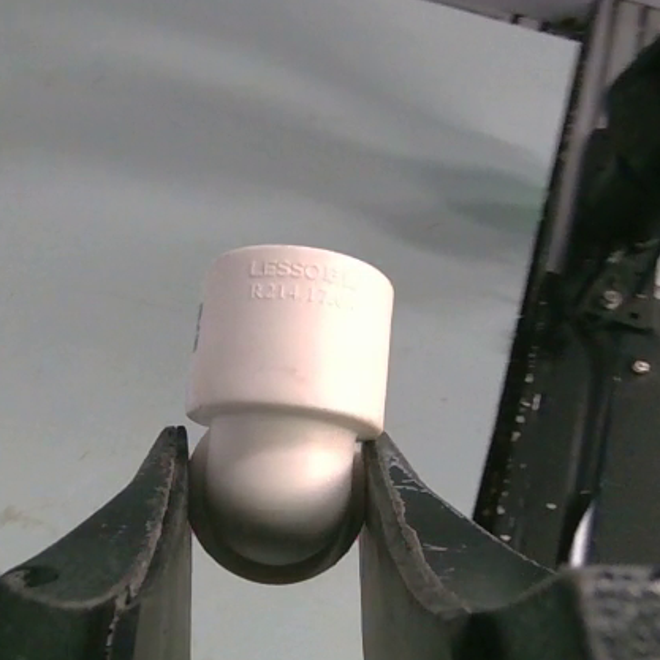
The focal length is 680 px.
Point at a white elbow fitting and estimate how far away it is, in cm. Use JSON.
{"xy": [288, 380], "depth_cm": 11.4}
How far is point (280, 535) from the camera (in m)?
0.117
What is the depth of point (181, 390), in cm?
45.8
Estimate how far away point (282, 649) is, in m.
0.385
